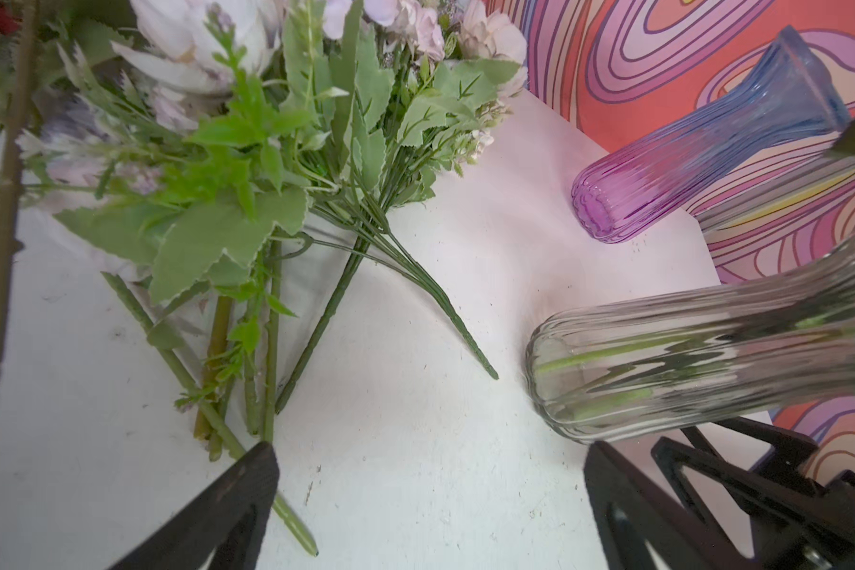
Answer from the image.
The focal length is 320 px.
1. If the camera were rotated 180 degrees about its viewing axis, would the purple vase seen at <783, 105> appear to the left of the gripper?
yes
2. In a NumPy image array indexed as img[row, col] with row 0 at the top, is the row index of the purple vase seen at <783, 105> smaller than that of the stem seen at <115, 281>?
yes
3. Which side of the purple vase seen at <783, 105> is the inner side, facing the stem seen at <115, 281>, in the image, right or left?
left
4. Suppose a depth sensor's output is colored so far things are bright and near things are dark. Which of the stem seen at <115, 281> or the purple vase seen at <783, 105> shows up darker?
the stem
